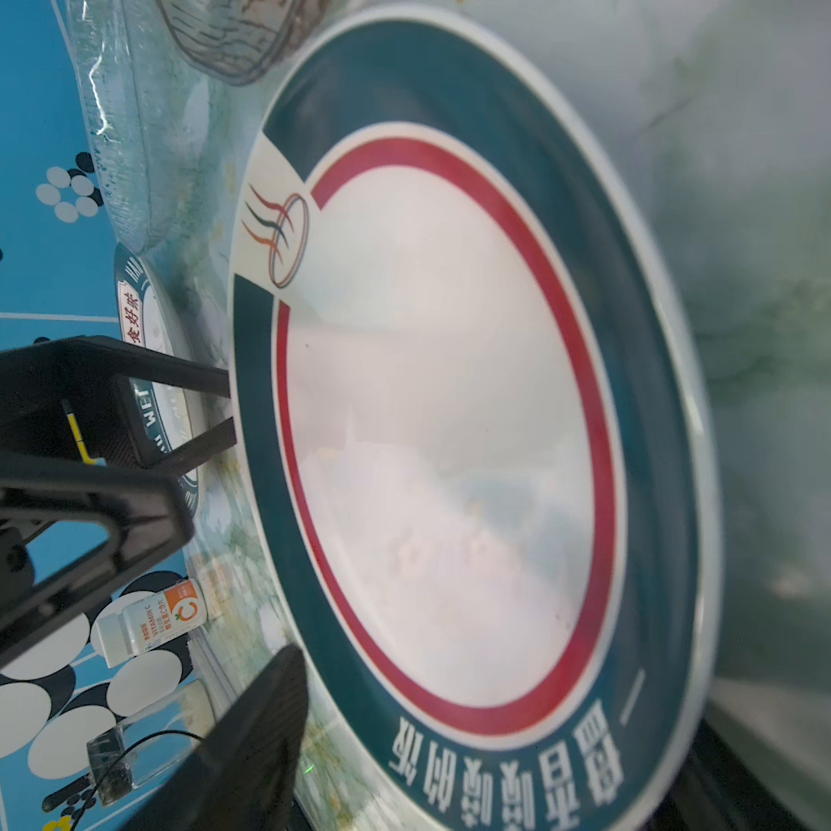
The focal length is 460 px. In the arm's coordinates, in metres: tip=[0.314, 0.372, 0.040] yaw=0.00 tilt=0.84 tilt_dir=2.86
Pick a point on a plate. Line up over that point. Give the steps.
Plate: at (475, 448)
Going straight down, the gripper lands at: (519, 615)
Gap right in the picture ≈ -0.014 m
Gap up in the picture ≈ 0.036 m
Picture right, in the arm's axes = (cos(yaw), sin(yaw)) = (cos(0.00), sin(0.00)) = (1.000, 0.000)
Picture up, in the arm's axes = (-sin(yaw), cos(yaw)) = (0.000, 1.000)
Move = gap right × picture right + gap up × picture up = -0.014 × (1.000, 0.000) + 0.036 × (0.000, 1.000) = (-0.014, 0.036) m
Goal = tip + move = (0.314, 0.372) + (-0.014, 0.036) = (0.300, 0.408) m
Length of the move = √((-0.014)² + 0.036²) = 0.039 m
Lined up before the move (within 0.02 m)? 0.039 ≥ 0.02, so no
